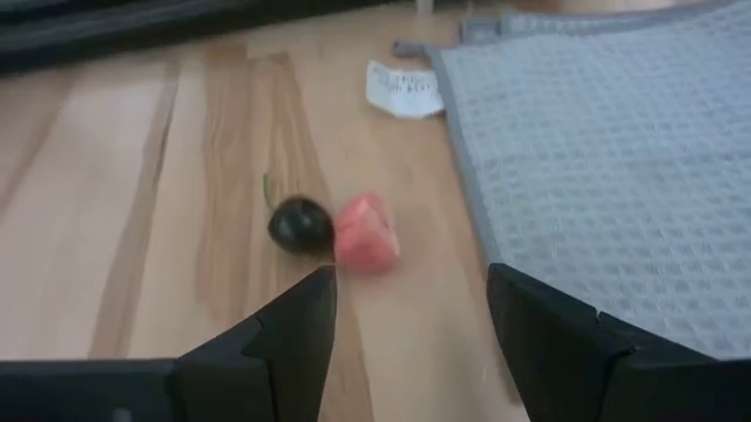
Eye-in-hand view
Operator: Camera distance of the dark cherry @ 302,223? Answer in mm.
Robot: 148mm
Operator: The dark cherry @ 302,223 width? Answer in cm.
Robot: 2.5cm
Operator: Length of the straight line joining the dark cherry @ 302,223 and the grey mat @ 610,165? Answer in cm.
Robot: 13.1cm
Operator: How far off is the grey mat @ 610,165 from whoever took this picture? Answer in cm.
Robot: 16.1cm
